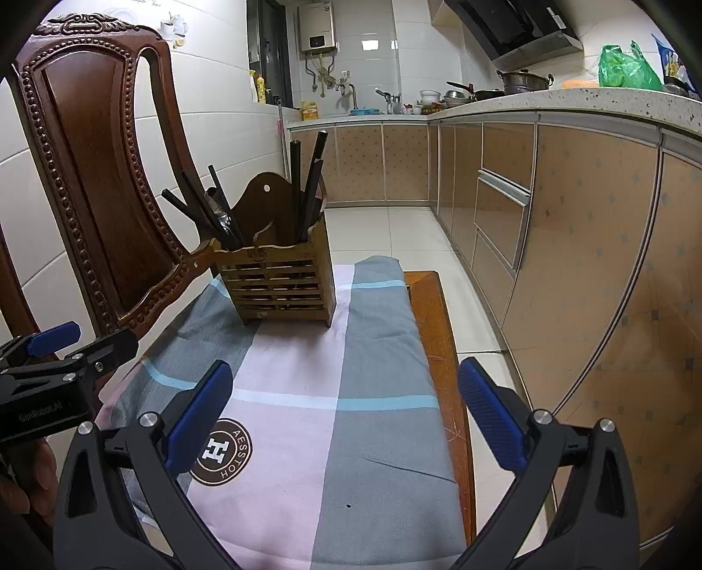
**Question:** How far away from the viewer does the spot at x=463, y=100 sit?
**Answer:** 148.7cm

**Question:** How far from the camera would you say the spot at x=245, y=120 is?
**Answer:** 124.9cm

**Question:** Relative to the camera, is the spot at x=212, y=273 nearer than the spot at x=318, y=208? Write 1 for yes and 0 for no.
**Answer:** 0

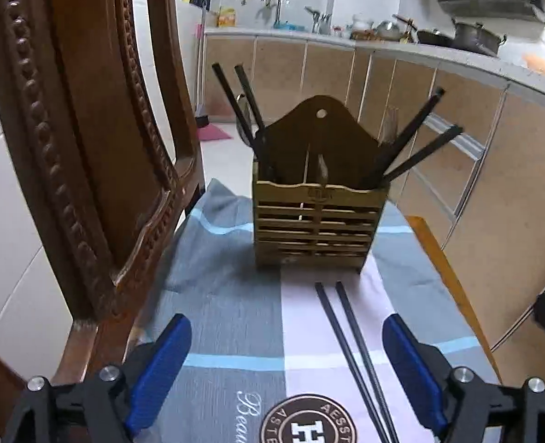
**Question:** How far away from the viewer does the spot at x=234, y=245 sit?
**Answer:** 37.5cm

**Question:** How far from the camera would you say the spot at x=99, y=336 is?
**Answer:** 15.6cm

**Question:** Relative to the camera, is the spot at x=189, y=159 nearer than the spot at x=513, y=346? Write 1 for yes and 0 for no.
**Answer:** 1

